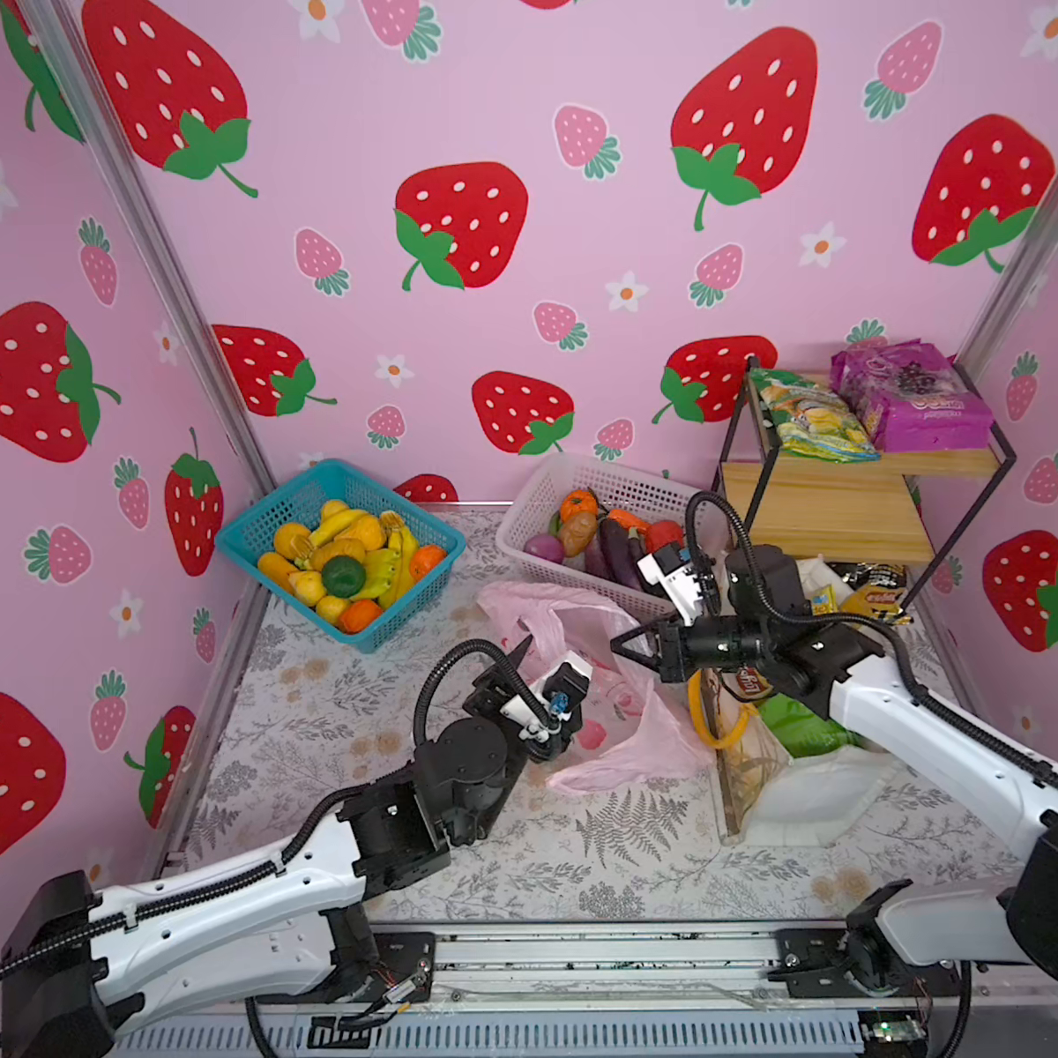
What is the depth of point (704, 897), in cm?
80.7
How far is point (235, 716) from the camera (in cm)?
97.0
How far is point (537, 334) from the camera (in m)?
1.014
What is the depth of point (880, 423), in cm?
79.7
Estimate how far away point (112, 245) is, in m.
0.817
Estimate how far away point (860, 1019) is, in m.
0.723
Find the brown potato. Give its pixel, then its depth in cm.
(578, 529), 111.5 cm
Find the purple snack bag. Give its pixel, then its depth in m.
(912, 397), 0.789 m
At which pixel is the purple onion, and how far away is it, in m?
(547, 547), 1.113 m
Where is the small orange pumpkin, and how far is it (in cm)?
(577, 502), 117.5 cm
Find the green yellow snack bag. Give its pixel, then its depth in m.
(811, 422), 0.800 m
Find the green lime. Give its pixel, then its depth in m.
(344, 577), 1.011 m
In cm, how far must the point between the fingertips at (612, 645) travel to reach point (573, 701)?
21.4
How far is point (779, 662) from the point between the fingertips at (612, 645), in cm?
21.5
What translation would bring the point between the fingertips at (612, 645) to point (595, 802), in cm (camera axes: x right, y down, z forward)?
-1.2, 23.0, 11.8
